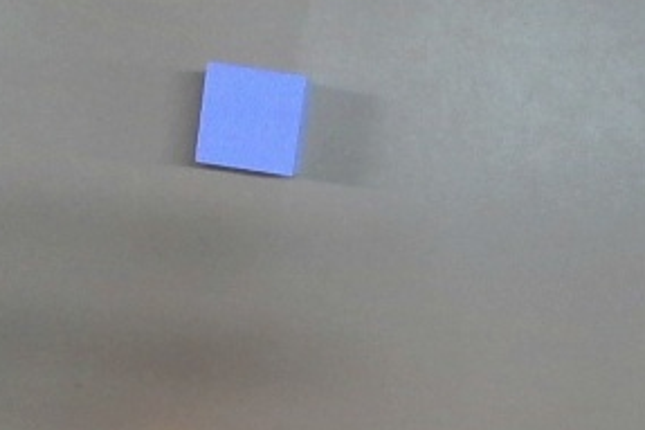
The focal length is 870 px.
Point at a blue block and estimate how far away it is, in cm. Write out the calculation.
Pixel: (250, 115)
Endpoints: (200, 113), (305, 126)
Span in pixels = √((305 - 200)² + (126 - 113)²) = 106 px
Real span ≈ 6.3 cm
Depth = focal length × real span / span in pixels = 870 × 6.3 / 106 = 51.7 cm
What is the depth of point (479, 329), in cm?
59.4
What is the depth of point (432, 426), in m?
0.604
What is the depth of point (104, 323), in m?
0.598
